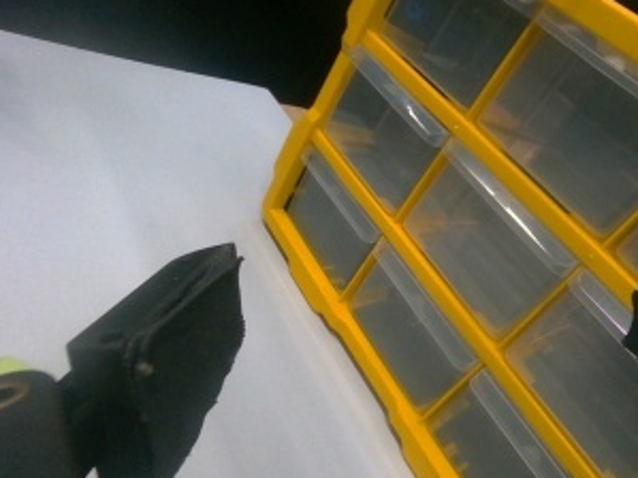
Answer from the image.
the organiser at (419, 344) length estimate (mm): 109
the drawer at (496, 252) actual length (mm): 109
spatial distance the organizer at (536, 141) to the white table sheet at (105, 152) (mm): 383
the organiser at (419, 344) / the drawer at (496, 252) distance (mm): 97
